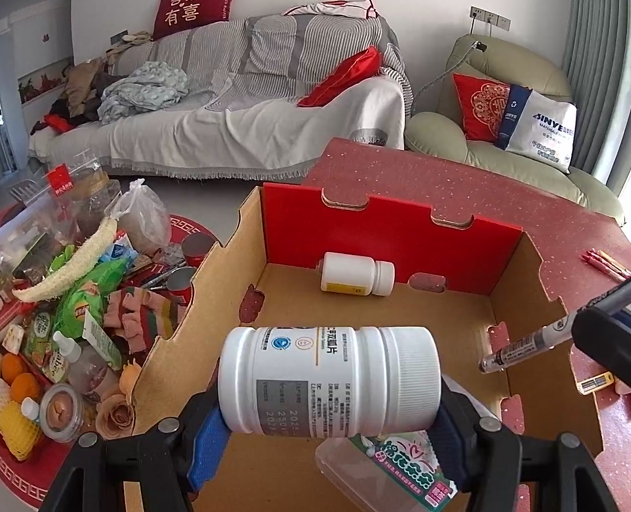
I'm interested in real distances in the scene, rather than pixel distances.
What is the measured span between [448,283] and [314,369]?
237 millimetres

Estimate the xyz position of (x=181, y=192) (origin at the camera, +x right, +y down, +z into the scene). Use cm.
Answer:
(-65.7, -32.4, 134.7)

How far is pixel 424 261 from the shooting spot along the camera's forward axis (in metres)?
0.27

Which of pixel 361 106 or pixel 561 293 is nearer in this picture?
pixel 561 293

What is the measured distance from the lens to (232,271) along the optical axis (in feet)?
0.71

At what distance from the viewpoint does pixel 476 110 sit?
1.10 metres

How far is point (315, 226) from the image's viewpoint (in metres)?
0.27

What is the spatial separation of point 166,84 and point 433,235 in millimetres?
1800

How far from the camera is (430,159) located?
558 mm

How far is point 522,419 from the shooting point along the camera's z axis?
0.567 feet

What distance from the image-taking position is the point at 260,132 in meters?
1.11

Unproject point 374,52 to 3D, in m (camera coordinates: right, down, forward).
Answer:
(0.214, -0.798, 0.953)

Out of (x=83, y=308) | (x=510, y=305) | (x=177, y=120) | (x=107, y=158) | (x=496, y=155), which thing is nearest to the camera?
(x=510, y=305)

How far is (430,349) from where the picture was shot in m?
0.09

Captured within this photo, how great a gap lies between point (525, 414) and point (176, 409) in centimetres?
24.6

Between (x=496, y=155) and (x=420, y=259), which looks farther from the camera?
(x=496, y=155)

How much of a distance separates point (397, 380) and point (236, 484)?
14.9cm

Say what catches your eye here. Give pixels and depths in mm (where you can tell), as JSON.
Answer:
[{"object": "cardboard box", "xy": [385, 230], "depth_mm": 255}, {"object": "large white pill bottle", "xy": [329, 381], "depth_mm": 80}, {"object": "clear plastic case", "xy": [392, 486]}, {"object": "small white bottle", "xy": [358, 275], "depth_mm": 252}]
